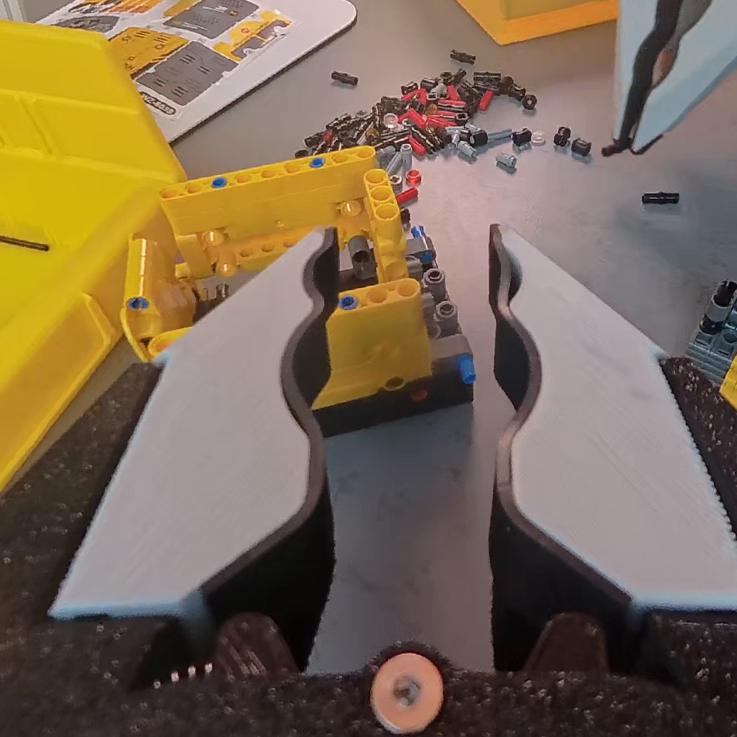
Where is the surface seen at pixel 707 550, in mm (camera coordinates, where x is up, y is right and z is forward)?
(-19, 38, 68)

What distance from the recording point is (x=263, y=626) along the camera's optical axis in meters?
0.064

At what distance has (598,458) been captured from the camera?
0.257ft

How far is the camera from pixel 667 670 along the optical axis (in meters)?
0.061

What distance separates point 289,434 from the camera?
85 mm

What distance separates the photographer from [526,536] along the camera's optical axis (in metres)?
0.072

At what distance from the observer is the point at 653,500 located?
0.073 m

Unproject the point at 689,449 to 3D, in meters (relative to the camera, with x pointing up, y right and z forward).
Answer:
(-0.010, 0.042, 0.078)

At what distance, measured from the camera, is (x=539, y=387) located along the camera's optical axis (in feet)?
0.296

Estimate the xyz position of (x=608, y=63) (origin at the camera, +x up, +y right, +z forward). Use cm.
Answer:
(18.6, 14.6, 34.5)

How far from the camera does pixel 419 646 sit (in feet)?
0.593

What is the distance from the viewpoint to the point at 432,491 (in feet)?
0.693

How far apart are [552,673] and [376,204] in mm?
140
